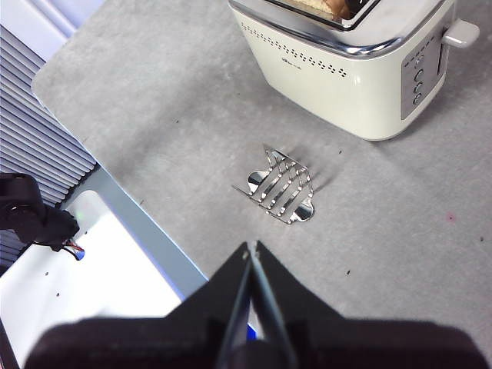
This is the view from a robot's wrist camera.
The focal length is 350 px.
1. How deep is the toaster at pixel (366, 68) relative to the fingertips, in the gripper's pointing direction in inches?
9.7 inches.
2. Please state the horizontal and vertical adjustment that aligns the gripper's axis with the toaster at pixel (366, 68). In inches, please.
4.3 inches to the right, 2.1 inches up.
